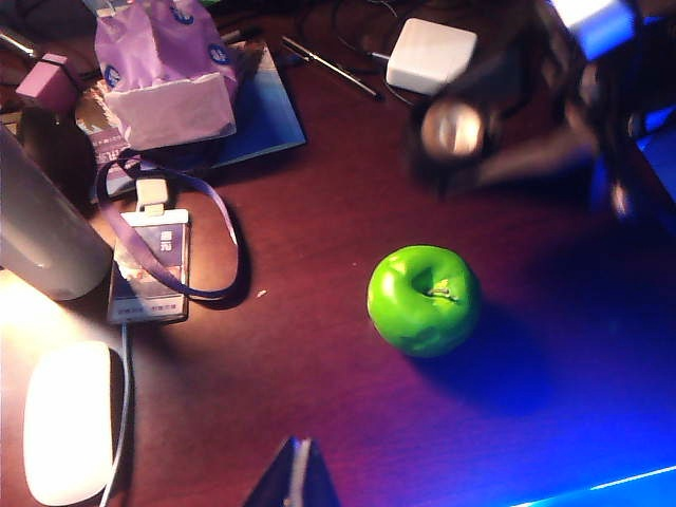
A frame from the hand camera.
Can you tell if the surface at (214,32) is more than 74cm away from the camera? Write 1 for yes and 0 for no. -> 0
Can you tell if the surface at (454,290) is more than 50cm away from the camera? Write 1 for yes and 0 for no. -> 0
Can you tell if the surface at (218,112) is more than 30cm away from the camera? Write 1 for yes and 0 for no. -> 1
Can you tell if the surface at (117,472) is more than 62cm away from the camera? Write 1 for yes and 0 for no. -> 0
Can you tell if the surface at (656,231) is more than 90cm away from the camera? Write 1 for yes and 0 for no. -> 0
